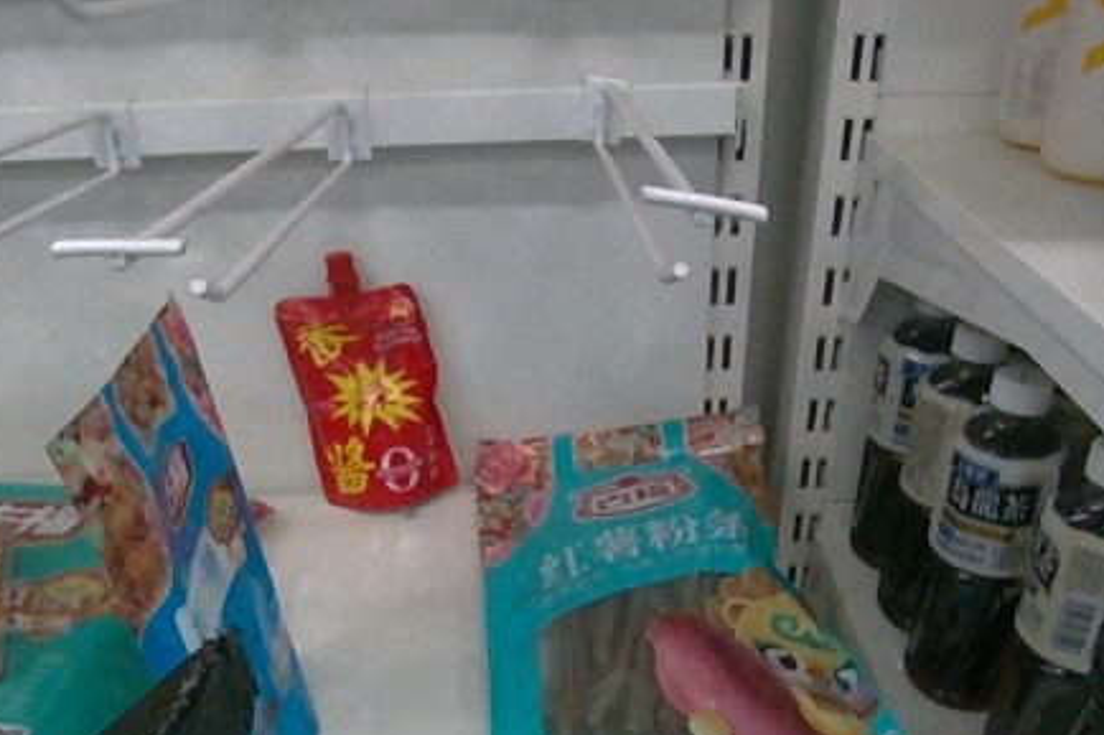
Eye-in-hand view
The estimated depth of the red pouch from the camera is 67.4cm.
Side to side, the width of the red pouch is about 9.1cm.
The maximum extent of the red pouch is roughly 17.8cm.
